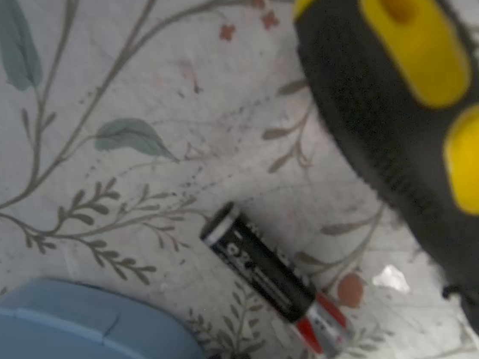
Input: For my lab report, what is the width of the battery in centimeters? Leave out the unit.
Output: 1.1
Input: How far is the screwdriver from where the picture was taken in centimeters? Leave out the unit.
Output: 4.5
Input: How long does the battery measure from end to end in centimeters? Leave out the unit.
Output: 4.7
